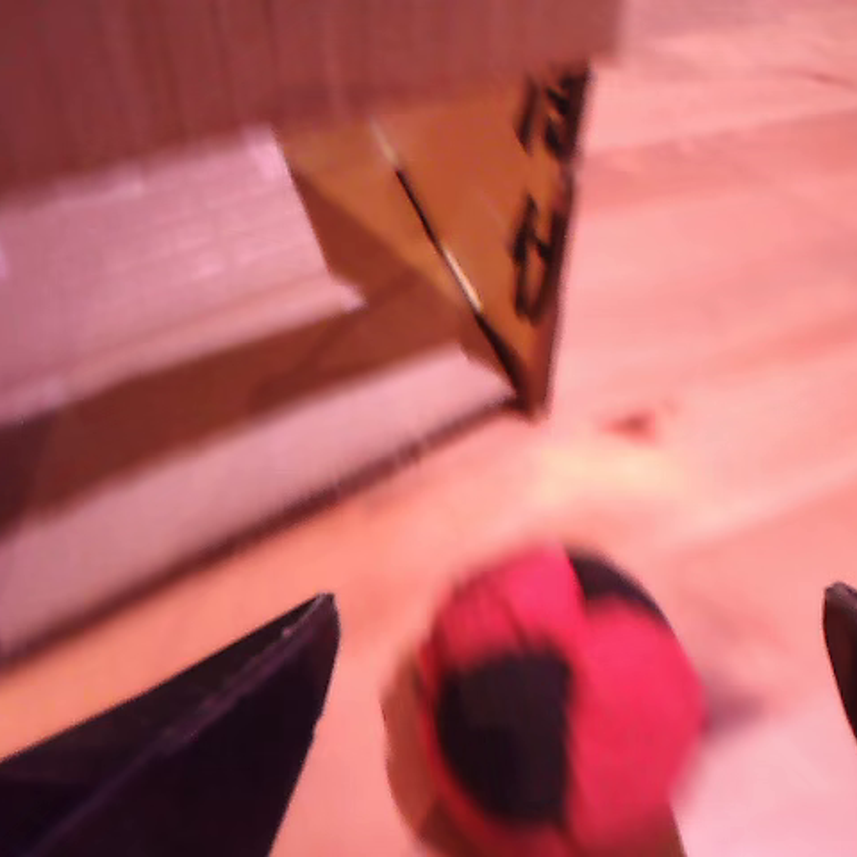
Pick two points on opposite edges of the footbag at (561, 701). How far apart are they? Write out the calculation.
True size ≈ 5.1 cm
Edge pixels: (423, 705), (703, 697)
Size in the image = √((703 - 423)² + (705 - 697)²) = 280 px
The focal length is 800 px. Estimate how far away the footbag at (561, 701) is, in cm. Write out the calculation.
Distance from the camera = focal length · true size / size in the image = 800 · 5.1 / 280 = 14.6 cm
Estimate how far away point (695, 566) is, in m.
0.205
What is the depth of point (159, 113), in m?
0.112
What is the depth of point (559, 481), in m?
0.220
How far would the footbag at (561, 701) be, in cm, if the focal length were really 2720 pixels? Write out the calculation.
Distance from the camera = focal length · true size / size in the image = 2720 · 5.1 / 280 = 49.5 cm
